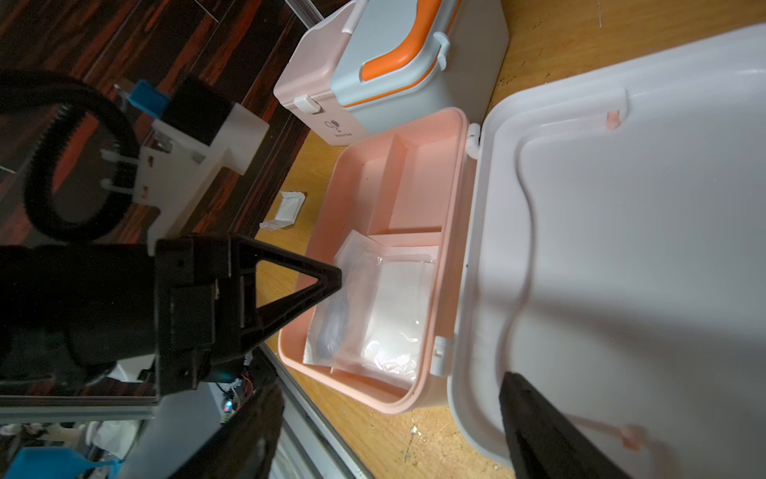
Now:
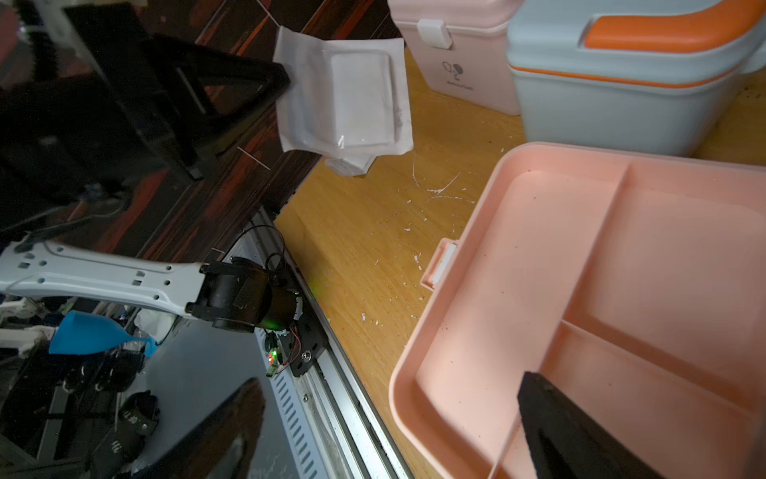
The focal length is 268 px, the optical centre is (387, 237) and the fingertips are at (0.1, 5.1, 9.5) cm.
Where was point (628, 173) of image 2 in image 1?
[397, 139]
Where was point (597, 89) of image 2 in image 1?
[384, 103]
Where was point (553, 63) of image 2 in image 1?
[357, 96]
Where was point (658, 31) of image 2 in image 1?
[387, 61]
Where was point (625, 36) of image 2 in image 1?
[376, 68]
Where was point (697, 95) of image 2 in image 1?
[427, 87]
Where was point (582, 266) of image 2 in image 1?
[377, 202]
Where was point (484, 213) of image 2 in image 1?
[334, 201]
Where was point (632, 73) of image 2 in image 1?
[389, 87]
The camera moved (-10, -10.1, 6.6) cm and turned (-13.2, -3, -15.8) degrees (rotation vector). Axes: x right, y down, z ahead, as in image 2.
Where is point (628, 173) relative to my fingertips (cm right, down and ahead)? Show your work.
In image 1: (397, 139)
Lens distortion: small
Without the rotation = (397, 139) rotated by (13.2, 3, 15.8) degrees = (452, 71)
Parallax in x = 452 − 628 = -176 px
Pixels from centre = 452 − 387 = 65 px
Depth = (focal length × move right − pixels from centre × move ahead) / parallax = (268 × (-10) − 65 × 6.6) / (-176) = (-2680 − 429) / (-176) = -3109 / (-176) = 17.7 cm
Right of the camera ≈ 16.0 cm
Down from the camera ≈ -4.0 cm
Offset = (right, down, depth) − fingertips = (16.0, -4.0, 17.7) − (0.1, 5.1, 9.5) = (15.9, -9.1, 8.2) cm
Between the fingers? no
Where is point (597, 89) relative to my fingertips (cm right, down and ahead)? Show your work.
In image 1: (384, 103)
Lens distortion: small
Without the rotation = (384, 103) rotated by (13.2, 3, 15.8) degrees = (451, 21)
Parallax in x = 451 − 597 = -146 px
Pixels from centre = 451 − 387 = 64 px
Depth = (focal length × move right − pixels from centre × move ahead) / parallax = (268 × (-10) − 64 × 6.6) / (-146) = (-2680 − 422.4) / (-146) = -3102.4 / (-146) = 21.2 cm
Right of the camera ≈ 16.6 cm
Down from the camera ≈ -10.9 cm
Offset = (right, down, depth) − fingertips = (16.6, -10.9, 21.2) − (0.1, 5.1, 9.5) = (16.5, -16.0, 11.7) cm
Between the fingers? no
